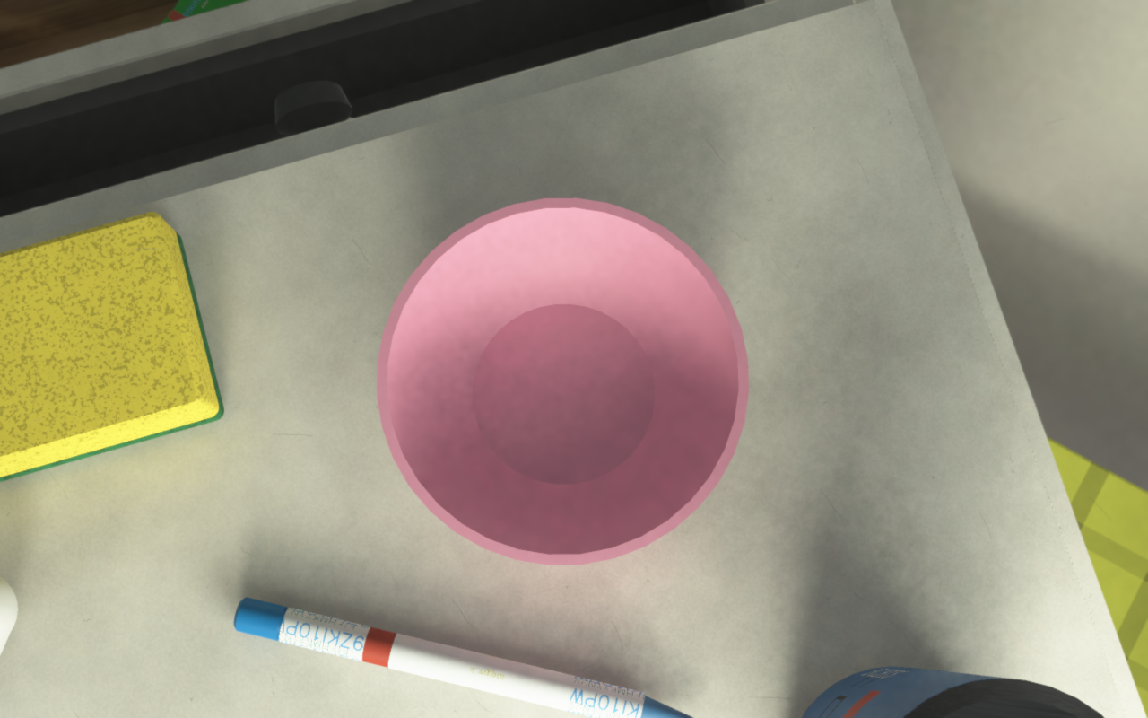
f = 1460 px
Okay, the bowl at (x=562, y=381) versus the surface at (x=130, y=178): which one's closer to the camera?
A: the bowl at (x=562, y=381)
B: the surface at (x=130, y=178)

A

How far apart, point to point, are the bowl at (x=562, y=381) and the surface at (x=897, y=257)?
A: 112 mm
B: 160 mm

A

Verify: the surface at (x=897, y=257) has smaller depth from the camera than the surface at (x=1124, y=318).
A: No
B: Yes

B

